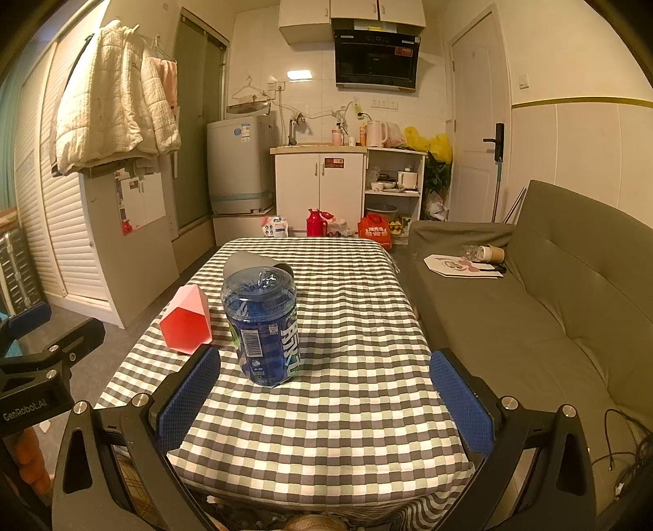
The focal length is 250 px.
[request] How far back is the point at <488, 210> relative to the point at <388, 351>, as seen by the camera?
[1] 549 mm
[2] 1080 mm
[reply] [2]
[request] How far back is the point at <276, 74> relative to the point at <389, 468>, as seen by the camera?
[1] 1002 mm
[2] 1628 mm
[reply] [2]
[request] How far back is the point at <343, 151> relative to the point at <182, 413>, as seen by the camera?
[1] 1683 mm
[2] 3340 mm
[reply] [1]
[request] What's the camera depth reading for the point at <173, 326>?
[1] 689 mm
[2] 351 mm
[3] 492 mm
[4] 251 mm
[reply] [4]
[request] What's the spatial distance between the point at <388, 351> and the point at <173, 326>?
[1] 405 mm
[2] 103 mm
[3] 257 mm
[4] 163 mm
[reply] [3]
